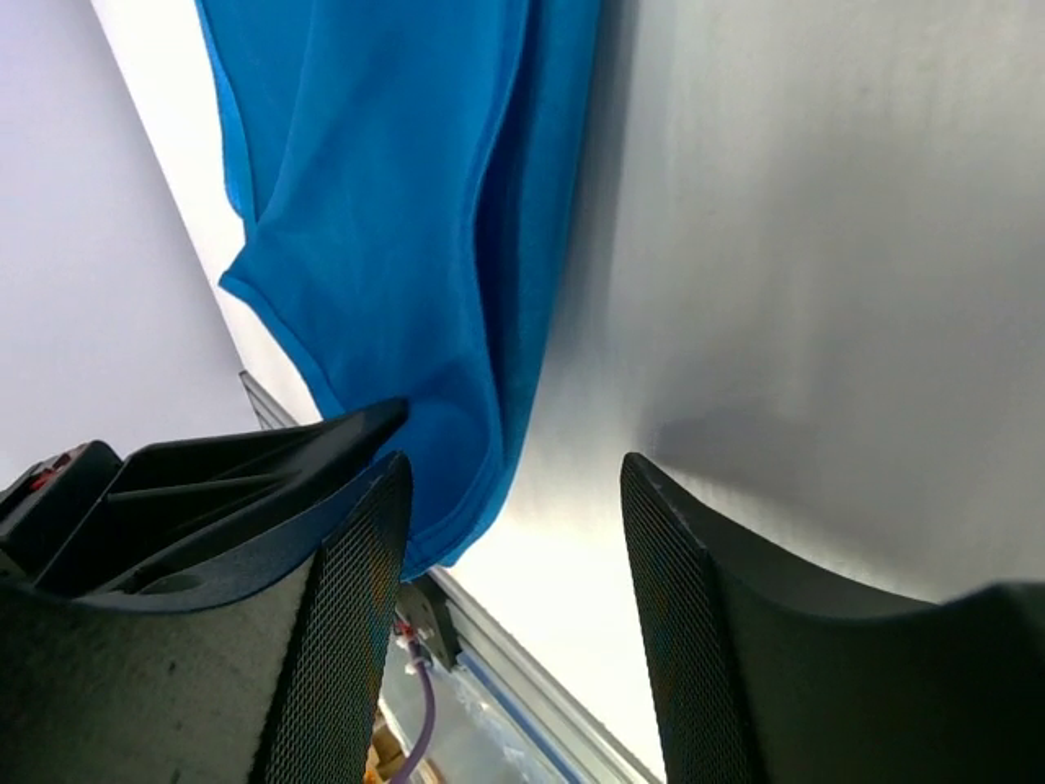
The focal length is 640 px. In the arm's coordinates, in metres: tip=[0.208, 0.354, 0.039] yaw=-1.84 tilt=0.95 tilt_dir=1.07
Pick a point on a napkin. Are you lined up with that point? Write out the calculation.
Napkin: pixel (410, 214)
Where the gripper would land if it went straight down: (600, 422)
Error right in the picture ≈ -0.067 m
Error up in the picture ≈ 0.035 m
Picture right, in the arm's axes = (cos(yaw), sin(yaw)) = (cos(-1.84), sin(-1.84)) = (-0.266, -0.964)
Picture up, in the arm's axes = (-sin(yaw), cos(yaw)) = (0.964, -0.266)
Move = error right × picture right + error up × picture up = -0.067 × (-0.266, -0.964) + 0.035 × (0.964, -0.266) = (0.052, 0.055) m
Goal = tip + move = (0.208, 0.354) + (0.052, 0.055) = (0.260, 0.409) m
Length of the move = √(0.052² + 0.055²) = 0.076 m
Lined up (within 0.02 m)? 0.076 ≥ 0.02, so no
